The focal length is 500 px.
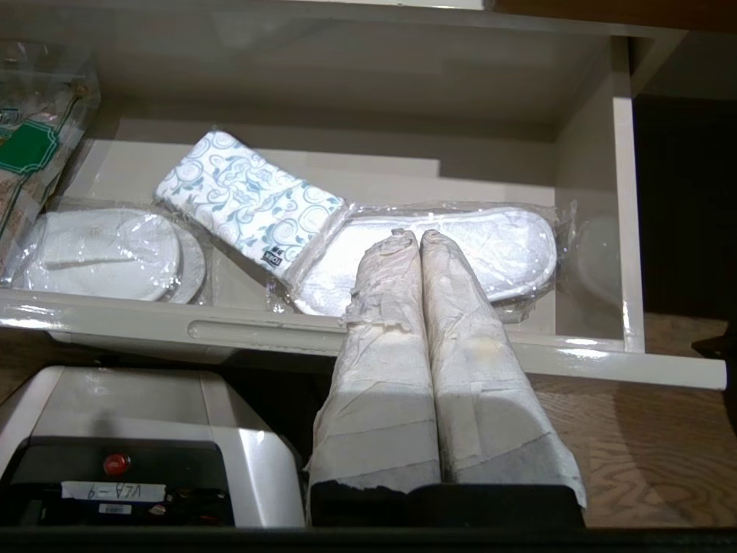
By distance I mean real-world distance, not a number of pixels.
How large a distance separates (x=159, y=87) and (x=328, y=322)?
402mm

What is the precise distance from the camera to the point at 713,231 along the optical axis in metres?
0.944

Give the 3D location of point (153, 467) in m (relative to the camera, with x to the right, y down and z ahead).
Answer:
(-0.265, 0.235, 0.612)

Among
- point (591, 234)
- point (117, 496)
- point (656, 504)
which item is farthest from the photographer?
point (656, 504)

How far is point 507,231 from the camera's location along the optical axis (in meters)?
0.489

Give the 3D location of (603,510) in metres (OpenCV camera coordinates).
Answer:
(0.391, 0.390, 0.818)

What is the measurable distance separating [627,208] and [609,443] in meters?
0.609

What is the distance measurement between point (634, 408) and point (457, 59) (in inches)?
27.53

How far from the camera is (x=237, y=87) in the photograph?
541 mm

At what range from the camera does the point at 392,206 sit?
1.768ft

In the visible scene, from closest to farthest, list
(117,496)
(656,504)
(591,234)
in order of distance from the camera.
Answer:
(591,234)
(117,496)
(656,504)

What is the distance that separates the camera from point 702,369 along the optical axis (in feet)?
1.022

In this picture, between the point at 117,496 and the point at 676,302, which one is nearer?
the point at 117,496

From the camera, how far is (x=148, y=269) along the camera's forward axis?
481 millimetres

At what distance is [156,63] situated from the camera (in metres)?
0.514

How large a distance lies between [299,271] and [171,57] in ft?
0.838

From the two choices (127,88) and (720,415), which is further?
(720,415)

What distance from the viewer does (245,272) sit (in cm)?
52.7

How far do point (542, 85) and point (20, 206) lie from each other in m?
0.534

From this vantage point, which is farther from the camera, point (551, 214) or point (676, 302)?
point (676, 302)

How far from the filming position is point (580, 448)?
84.5 centimetres

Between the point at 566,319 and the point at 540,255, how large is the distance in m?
0.067

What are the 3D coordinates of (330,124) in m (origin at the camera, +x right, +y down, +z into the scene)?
(-0.043, -0.173, 0.569)
